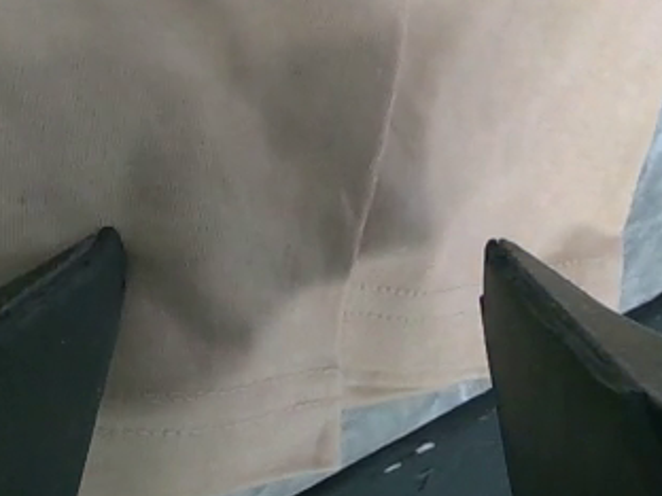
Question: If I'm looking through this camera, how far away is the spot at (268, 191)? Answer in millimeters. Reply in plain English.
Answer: The camera is separated from the spot at (268, 191) by 163 mm.

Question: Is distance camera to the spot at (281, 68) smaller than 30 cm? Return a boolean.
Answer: true

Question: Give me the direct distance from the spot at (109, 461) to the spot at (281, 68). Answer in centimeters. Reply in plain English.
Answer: Measured point to point, the spot at (109, 461) and the spot at (281, 68) are 8.6 cm apart.

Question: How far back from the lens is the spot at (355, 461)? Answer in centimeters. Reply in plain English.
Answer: Relative to the camera, the spot at (355, 461) sits at a depth of 22.4 cm.

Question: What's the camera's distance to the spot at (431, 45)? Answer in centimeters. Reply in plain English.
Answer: The spot at (431, 45) lies at roughly 17.2 cm from the camera.

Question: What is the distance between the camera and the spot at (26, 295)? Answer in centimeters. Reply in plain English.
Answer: Measured from the camera, the spot at (26, 295) is 11.1 cm away.

